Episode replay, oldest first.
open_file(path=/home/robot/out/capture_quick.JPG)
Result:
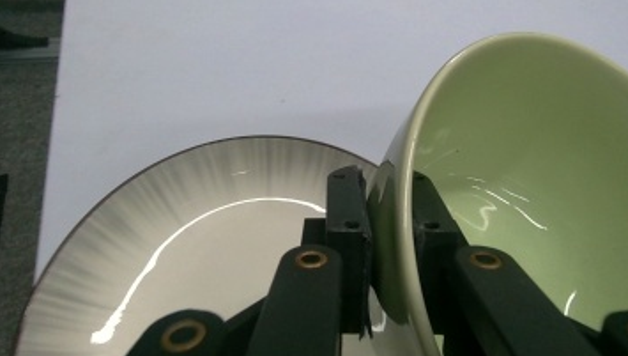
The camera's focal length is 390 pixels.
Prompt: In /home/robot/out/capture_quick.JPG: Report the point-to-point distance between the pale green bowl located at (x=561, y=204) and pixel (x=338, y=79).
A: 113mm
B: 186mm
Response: B

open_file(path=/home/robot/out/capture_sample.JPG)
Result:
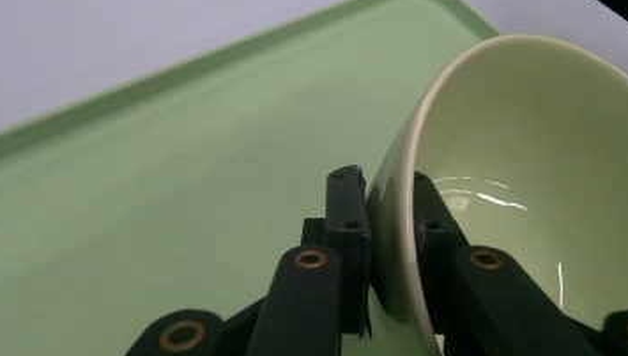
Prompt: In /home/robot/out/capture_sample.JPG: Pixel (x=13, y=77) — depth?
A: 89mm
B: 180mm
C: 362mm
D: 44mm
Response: B

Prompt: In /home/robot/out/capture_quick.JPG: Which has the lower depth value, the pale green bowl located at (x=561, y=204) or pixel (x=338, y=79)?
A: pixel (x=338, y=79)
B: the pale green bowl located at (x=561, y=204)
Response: B

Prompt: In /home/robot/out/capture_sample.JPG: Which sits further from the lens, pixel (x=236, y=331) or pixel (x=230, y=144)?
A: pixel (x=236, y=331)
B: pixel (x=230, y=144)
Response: B

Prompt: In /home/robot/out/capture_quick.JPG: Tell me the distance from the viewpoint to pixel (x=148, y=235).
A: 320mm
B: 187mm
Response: B

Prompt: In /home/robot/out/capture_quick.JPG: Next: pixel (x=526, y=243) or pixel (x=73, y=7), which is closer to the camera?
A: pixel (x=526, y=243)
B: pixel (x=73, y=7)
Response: A

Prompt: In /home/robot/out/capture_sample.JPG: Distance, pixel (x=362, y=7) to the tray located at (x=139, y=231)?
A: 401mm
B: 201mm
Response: B

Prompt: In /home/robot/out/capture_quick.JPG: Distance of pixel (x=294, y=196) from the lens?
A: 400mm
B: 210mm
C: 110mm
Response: B

